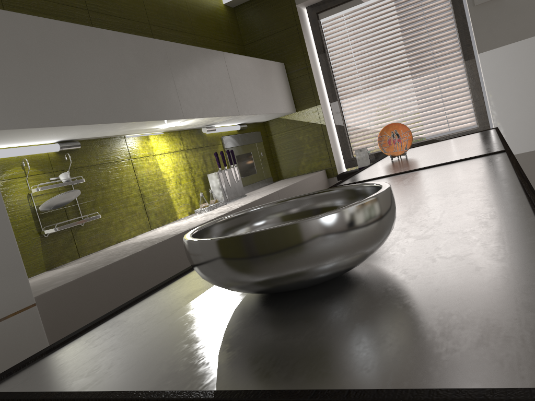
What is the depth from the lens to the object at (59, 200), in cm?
200.5
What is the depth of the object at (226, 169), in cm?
315.5
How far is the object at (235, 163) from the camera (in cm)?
327.8
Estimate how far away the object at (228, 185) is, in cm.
320.8
